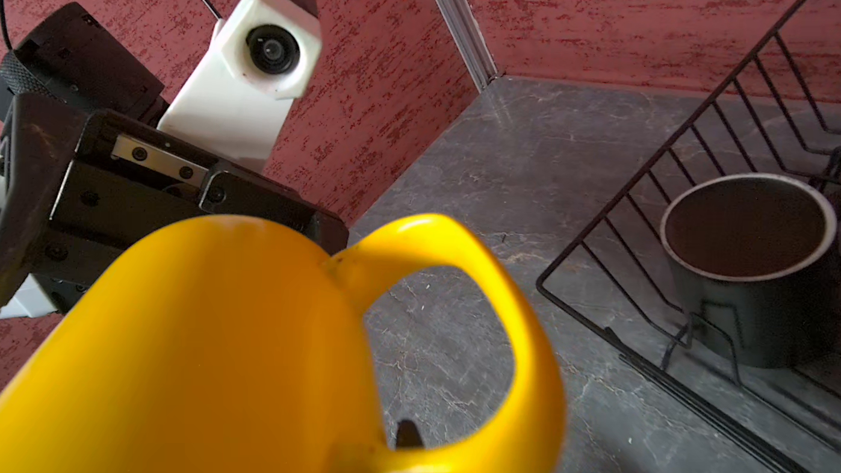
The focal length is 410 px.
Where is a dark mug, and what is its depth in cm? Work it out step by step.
Pixel: (748, 232)
Edges: (776, 367), (795, 179)
Span in pixels = √((795 - 776)² + (367 - 179)²) = 189 px
True span ≈ 11.6 cm
Depth = focal length · true span / span in pixels = 410 · 11.6 / 189 = 25.2 cm
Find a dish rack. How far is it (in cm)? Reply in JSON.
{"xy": [825, 405], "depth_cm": 26.6}
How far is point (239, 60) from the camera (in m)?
0.159
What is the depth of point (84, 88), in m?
0.212
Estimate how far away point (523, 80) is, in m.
0.708
